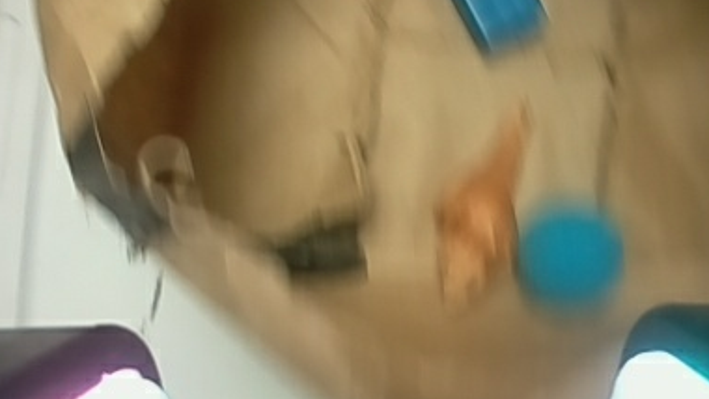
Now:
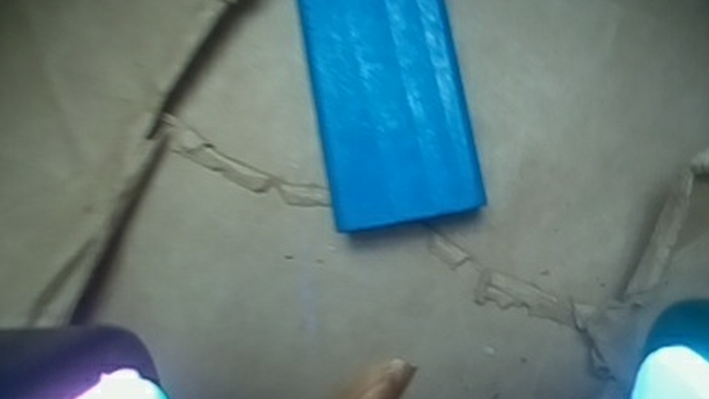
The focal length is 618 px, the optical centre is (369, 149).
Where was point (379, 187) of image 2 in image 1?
[499, 17]
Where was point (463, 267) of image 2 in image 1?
[541, 53]
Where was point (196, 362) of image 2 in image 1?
[427, 131]
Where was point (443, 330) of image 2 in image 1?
[539, 84]
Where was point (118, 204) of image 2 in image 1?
[367, 66]
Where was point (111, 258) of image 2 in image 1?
[370, 94]
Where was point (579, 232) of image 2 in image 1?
[589, 22]
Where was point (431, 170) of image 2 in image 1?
[520, 4]
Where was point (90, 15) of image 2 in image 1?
out of view
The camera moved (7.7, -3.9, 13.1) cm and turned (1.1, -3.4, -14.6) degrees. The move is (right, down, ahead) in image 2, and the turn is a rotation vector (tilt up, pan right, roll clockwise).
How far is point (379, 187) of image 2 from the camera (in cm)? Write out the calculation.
In image 1: (499, 17)
Lens distortion: small
Without the rotation = (499, 17) rotated by (-1.1, 3.4, 14.6) degrees = (565, 69)
Parallax in x = 565 - 379 = 186 px
Pixels from centre = 565 - 369 = 196 px
Depth = (focal length × move right - pixels from centre × move ahead) / parallax = (618 × 7.7 - 196 × 13.1) / 186 = (4758.6 - 2567.6) / 186 = 2191 / 186 = 11.8 cm
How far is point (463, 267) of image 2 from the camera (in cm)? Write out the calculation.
In image 1: (541, 53)
Lens distortion: small
Without the rotation = (541, 53) rotated by (-1.1, 3.4, 14.6) degrees = (598, 115)
Parallax in y = 115 - 267 = -152 px
Pixels from centre = 115 - 149 = -34 px
Depth = (focal length × move down - pixels from centre × move ahead) / parallax = (618 × (-3.9) - (-34) × 13.1) / (-152) = (-2410.2 - (-445.4)) / (-152) = -1964.8 / (-152) = 12.9 cm
